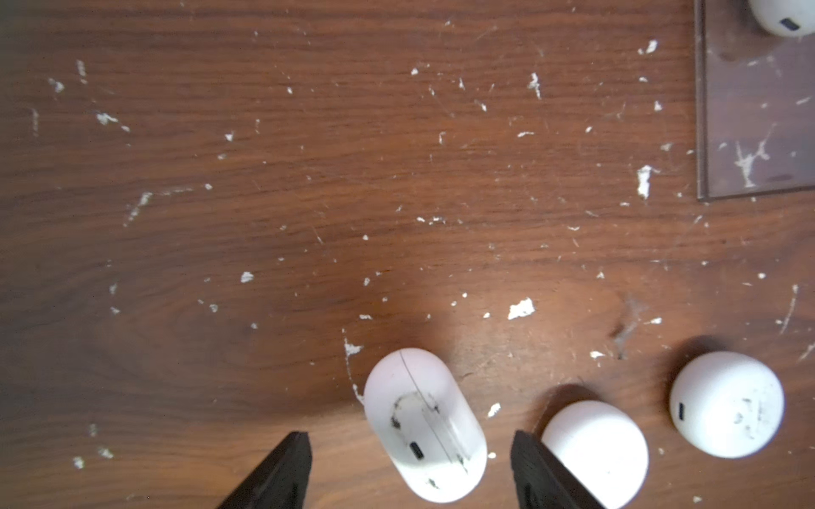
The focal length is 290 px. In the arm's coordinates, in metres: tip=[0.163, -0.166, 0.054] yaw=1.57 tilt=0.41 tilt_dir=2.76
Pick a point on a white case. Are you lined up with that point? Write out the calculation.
White case: pixel (426, 425)
Where the gripper would land: (402, 414)
Offset right in the image ≈ 0.008 m
Offset up in the image ≈ -0.004 m
Image right, in the arm's axes = (cos(yaw), sin(yaw)) = (cos(1.57), sin(1.57)) = (0.001, 1.000)
Image up, in the arm's axes = (-sin(yaw), cos(yaw)) = (-1.000, 0.001)
Move = offset right × image right + offset up × image up = 0.008 × (0.001, 1.000) + (-0.004) × (-1.000, 0.001) = (0.004, 0.008) m
Goal = tip + move = (0.163, -0.166) + (0.004, 0.008) = (0.167, -0.158) m
Length of the move = √(0.004² + 0.008²) = 0.009 m
Lined up (within 0.02 m)? 0.009 < 0.02, so yes
